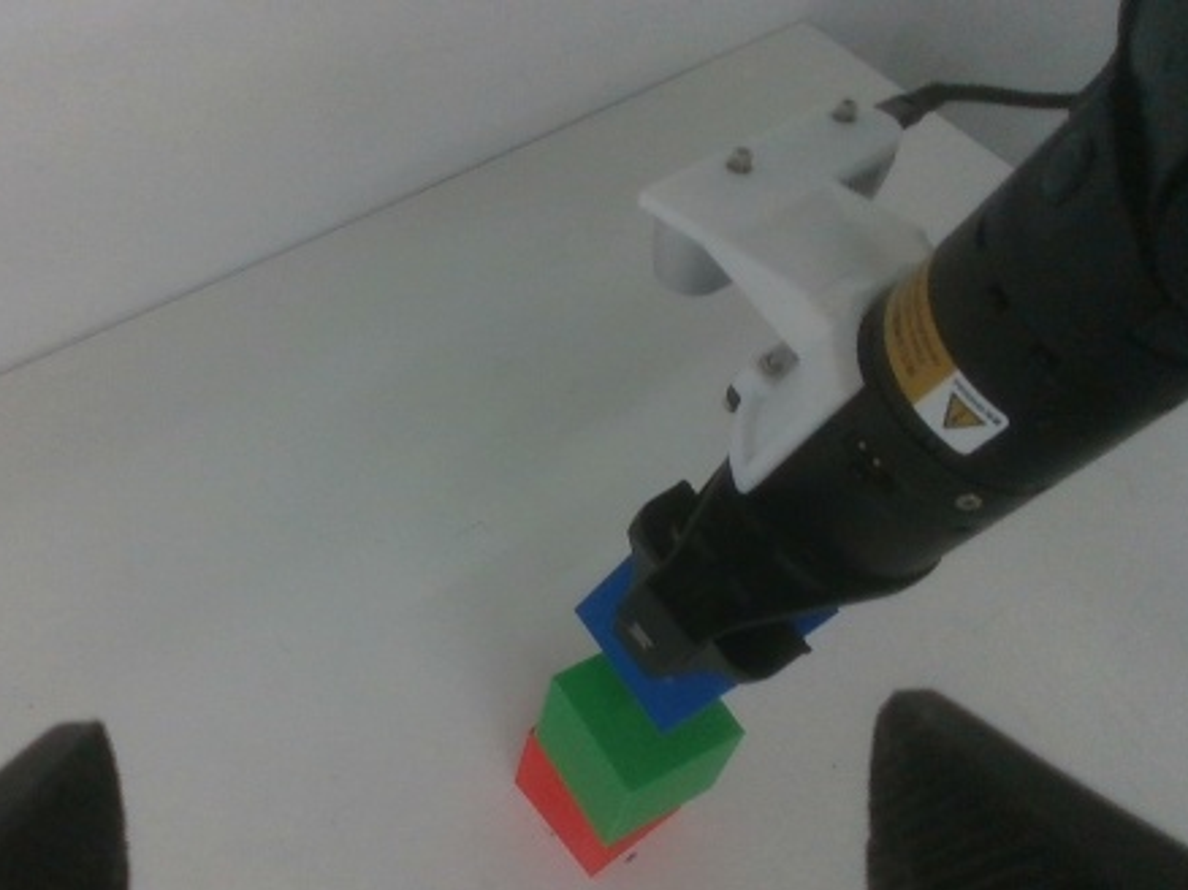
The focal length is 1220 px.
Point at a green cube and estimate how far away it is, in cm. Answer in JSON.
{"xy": [636, 769], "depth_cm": 41.4}
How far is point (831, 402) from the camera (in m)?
0.28
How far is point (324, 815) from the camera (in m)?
0.51
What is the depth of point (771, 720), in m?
0.55
